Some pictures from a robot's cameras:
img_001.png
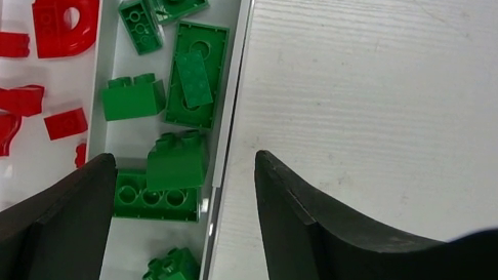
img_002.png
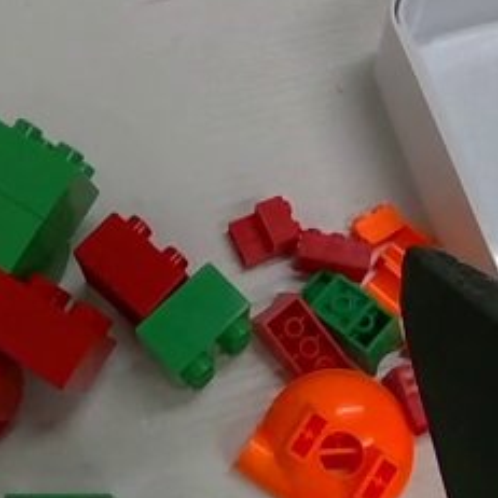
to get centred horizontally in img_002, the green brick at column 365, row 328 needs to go left.
